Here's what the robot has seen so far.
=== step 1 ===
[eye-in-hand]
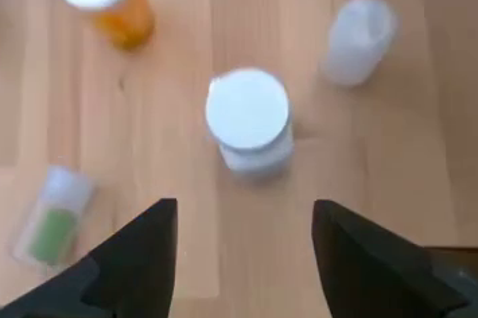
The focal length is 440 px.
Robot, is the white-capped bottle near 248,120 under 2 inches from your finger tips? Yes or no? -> No.
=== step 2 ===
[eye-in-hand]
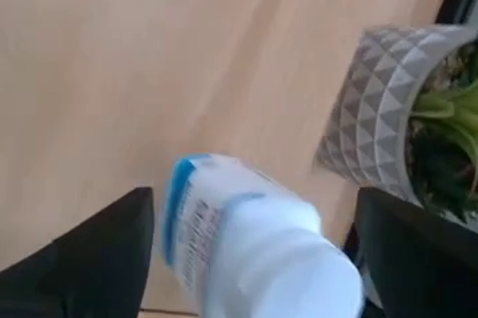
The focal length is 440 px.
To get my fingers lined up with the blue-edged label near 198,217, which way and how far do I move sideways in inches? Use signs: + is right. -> -0.5
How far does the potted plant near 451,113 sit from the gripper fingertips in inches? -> 7.8
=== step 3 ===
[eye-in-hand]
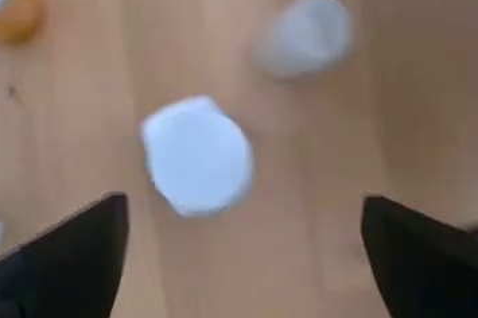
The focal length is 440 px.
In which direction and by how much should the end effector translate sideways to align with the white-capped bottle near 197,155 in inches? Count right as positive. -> -0.6
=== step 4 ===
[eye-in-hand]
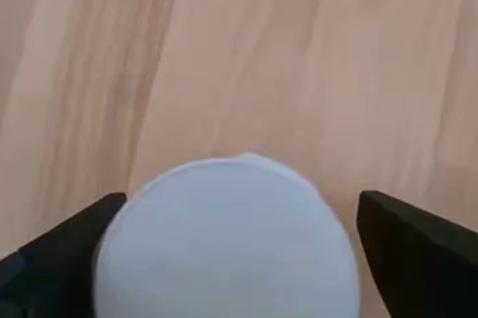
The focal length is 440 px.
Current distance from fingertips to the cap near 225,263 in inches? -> 1.5
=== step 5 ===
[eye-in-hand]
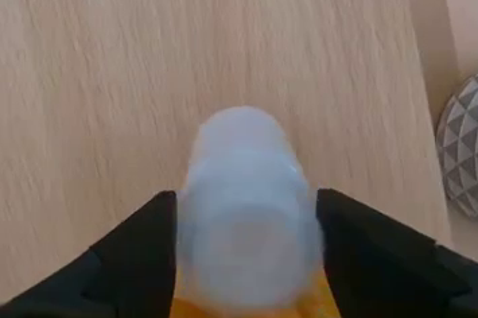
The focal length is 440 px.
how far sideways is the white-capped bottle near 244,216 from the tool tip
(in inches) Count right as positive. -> -0.1
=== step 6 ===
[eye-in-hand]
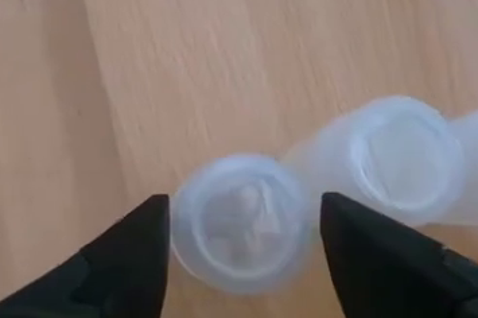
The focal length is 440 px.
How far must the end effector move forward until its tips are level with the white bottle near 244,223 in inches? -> 0.5
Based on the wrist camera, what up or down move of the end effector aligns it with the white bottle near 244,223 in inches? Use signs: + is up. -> -0.4
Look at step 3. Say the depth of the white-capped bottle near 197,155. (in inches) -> 6.6
